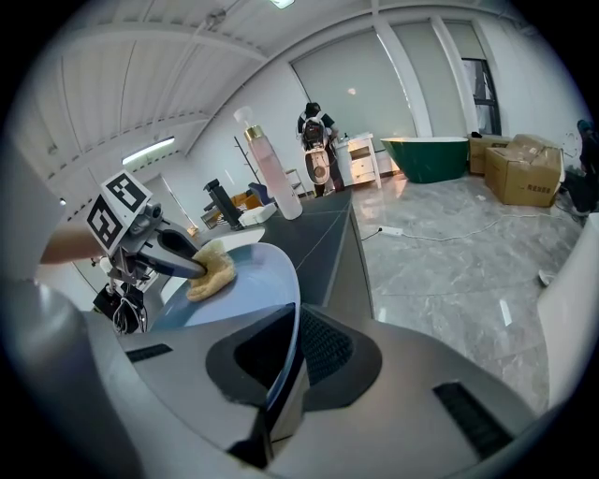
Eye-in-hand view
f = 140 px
Query: need distance the spot at <197, 210> to the spot at <389, 239>
Measure in meters.
Result: 5.21 m
Query: Give a pixel on the sponge, and its distance along the optical axis in meters.
Result: <213, 271>, 0.20 m
Query: Based on this photo, what's the distance between the spot at <338, 178> and the spot at <381, 197> (meters)?
Result: 0.65 m
